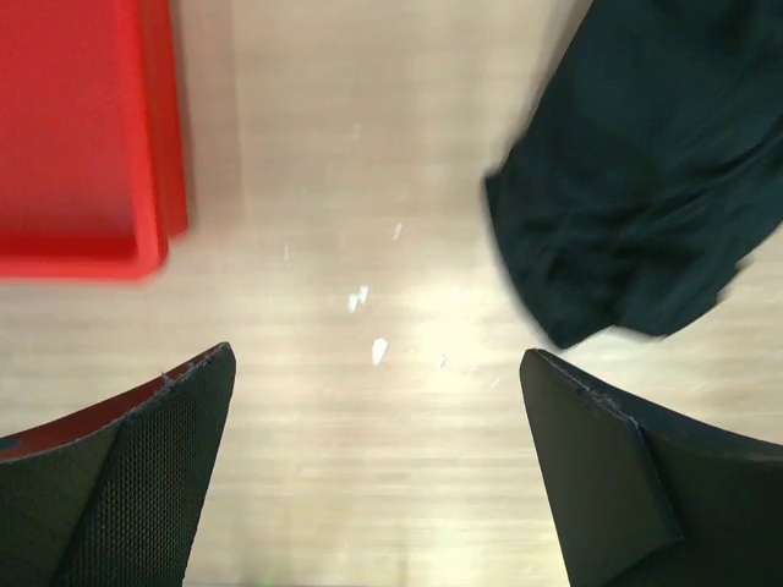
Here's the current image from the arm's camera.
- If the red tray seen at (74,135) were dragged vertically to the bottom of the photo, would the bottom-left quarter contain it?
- yes
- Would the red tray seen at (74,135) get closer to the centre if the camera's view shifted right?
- no
